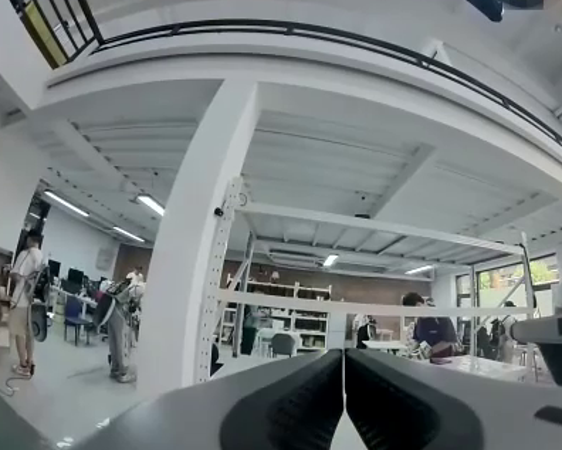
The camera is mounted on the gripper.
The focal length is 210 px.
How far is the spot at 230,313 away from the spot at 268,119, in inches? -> 210.6 inches
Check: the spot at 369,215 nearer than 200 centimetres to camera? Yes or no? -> no
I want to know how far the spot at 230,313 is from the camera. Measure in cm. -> 583.7 centimetres
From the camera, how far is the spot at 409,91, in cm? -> 120.5 centimetres
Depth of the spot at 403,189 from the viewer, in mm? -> 2066 millimetres
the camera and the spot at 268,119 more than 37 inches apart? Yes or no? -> yes
